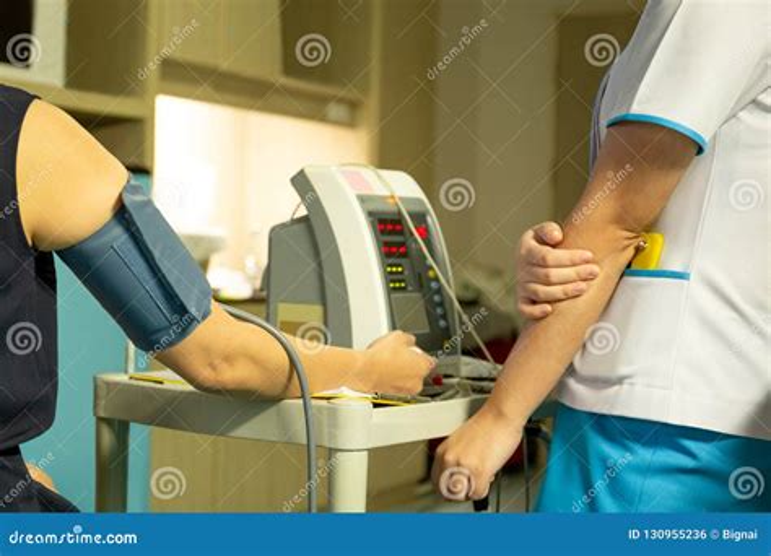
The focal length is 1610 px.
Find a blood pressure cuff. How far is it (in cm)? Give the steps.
Location: (142, 275)
Opposite edges: (108, 221), (182, 338)
Span in the image = sqrt((182 - 108)**2 + (338 - 221)**2) = 138 px
Real span ~ 13.7 cm
Distance from the camera = focal length * real span / span in the image = 1610 * 13.7 / 138 = 159.8 cm
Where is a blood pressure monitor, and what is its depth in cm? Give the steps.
Location: (361, 262)
Opposite edges: (293, 184), (457, 348)
Span in the image = sqrt((457 - 293)**2 + (348 - 184)**2) = 232 px
Real span ~ 29.6 cm
Distance from the camera = focal length * real span / span in the image = 1610 * 29.6 / 232 = 205.4 cm
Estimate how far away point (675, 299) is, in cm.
157.2
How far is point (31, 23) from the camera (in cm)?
269.3
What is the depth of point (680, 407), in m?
1.572
